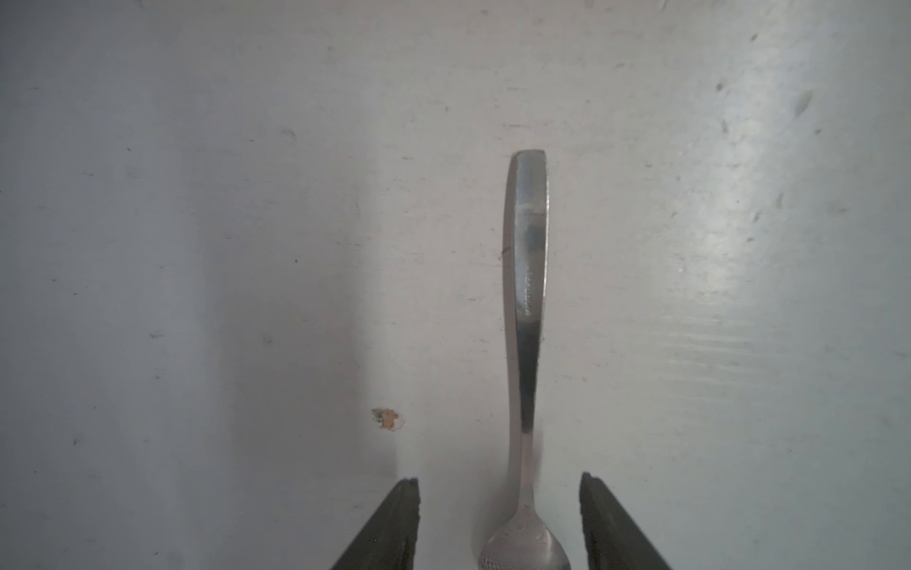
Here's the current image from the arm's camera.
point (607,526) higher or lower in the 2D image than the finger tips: lower
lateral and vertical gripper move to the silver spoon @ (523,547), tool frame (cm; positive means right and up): [1.5, -5.0]
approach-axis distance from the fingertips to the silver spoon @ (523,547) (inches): 0.4
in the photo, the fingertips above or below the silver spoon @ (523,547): above
